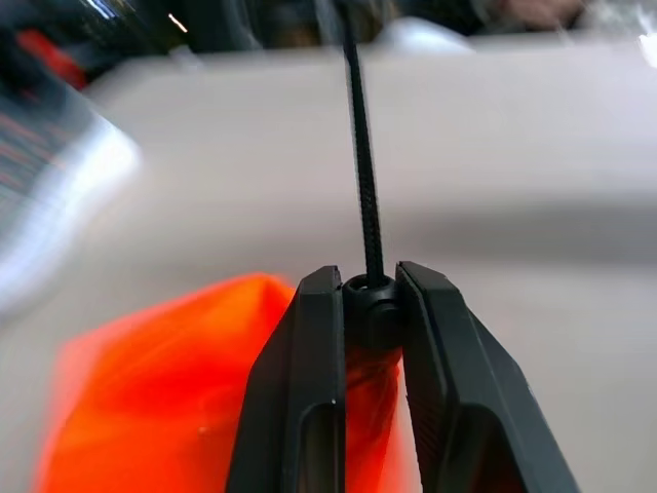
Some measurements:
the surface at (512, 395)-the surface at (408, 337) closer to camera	the surface at (512, 395)
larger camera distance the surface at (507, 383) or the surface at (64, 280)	the surface at (64, 280)
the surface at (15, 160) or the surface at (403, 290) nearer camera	the surface at (403, 290)
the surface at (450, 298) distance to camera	8 centimetres
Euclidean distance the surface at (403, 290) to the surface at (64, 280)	34 centimetres
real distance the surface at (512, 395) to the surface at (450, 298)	2 centimetres
